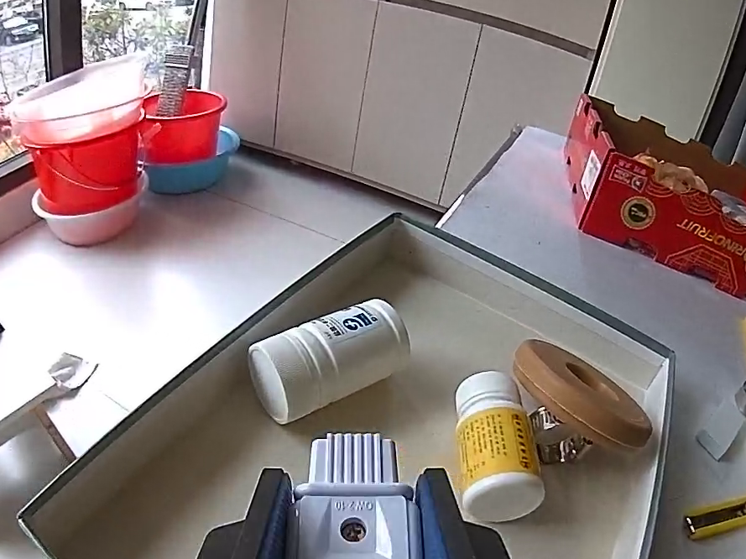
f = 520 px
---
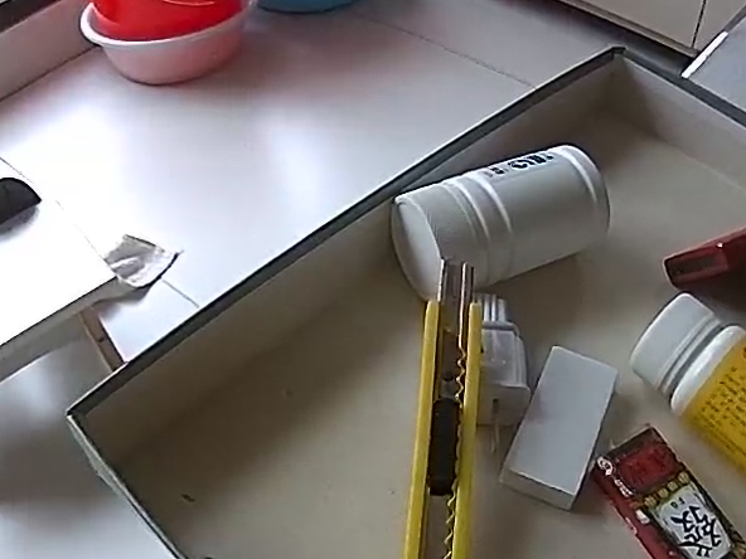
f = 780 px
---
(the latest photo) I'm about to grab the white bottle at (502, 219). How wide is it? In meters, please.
0.038 m
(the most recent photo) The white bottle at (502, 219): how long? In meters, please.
Maybe 0.075 m.
